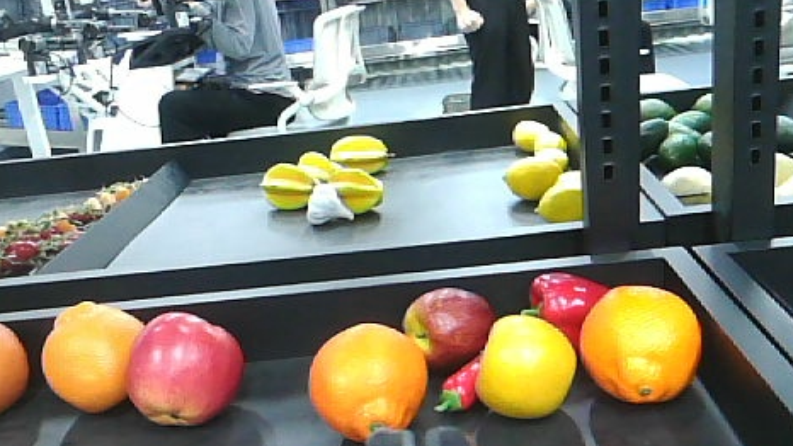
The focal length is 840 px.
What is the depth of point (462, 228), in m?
1.128
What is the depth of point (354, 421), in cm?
62.6
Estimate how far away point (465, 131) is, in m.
1.542
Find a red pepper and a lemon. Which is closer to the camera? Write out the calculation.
Red pepper: at (562, 298), depth ≈ 73.5 cm
Lemon: at (528, 360), depth ≈ 63.3 cm
Comparison: 63.3 < 73.5
Answer: lemon
